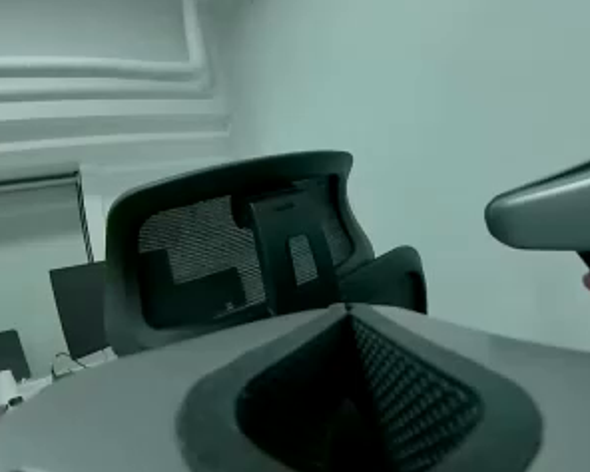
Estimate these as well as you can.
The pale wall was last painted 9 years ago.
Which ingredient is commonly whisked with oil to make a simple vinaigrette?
Vinegar is commonly whisked with oil to make a simple vinaigrette.
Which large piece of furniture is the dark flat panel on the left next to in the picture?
The dark flat panel is next to a black office chair.
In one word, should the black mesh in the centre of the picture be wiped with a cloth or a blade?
Cloth
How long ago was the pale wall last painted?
The pale wall was last painted 9 years ago.
The point at (134,251) and the point at (449,146): which one is nearer to the camera? Format: JSON
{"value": "point at (134,251)"}
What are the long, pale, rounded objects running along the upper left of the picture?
They appear to be pipes.
How far does the camera sit from the chair @ (232,241)? I need it in mm. Format: JSON
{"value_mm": 316}
